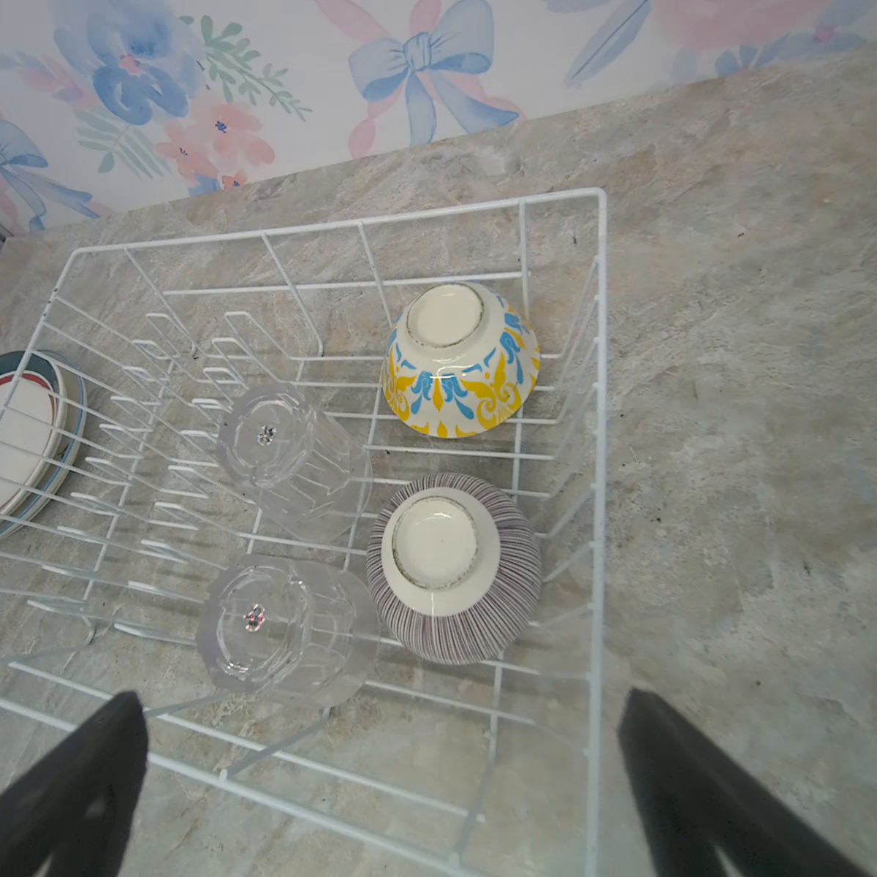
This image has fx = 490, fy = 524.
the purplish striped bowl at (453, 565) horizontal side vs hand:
right
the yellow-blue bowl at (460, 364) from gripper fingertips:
25.6 centimeters
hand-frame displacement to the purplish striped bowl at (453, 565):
right 4.0 centimeters, down 8.8 centimeters and forward 14.6 centimeters
